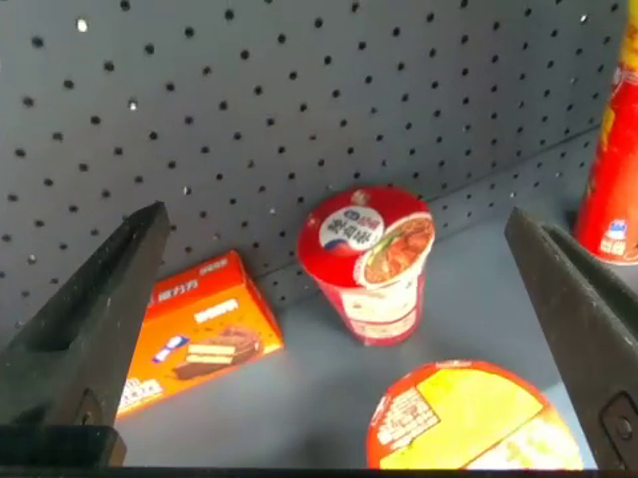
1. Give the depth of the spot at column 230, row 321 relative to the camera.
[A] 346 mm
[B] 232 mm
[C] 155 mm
[A] 346 mm
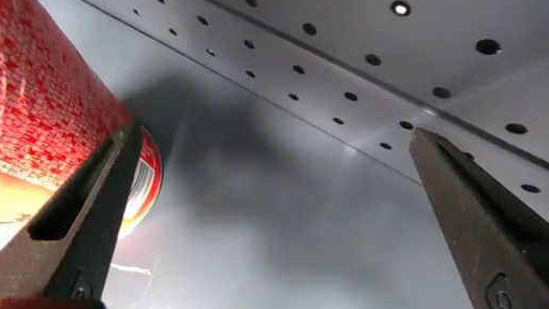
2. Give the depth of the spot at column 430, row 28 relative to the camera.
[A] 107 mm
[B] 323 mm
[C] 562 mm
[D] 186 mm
[A] 107 mm
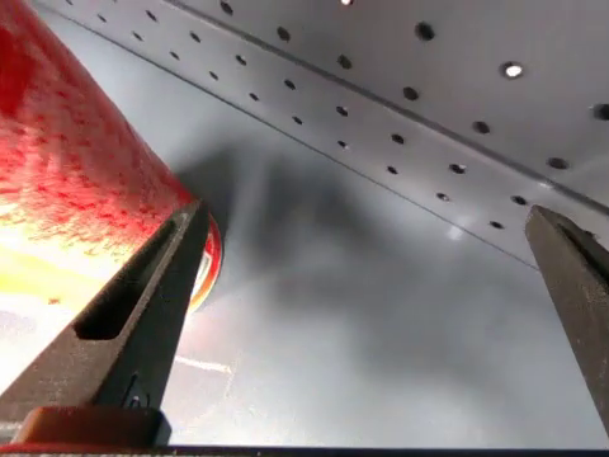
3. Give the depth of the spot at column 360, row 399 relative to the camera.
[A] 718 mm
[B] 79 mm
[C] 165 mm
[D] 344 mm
[C] 165 mm
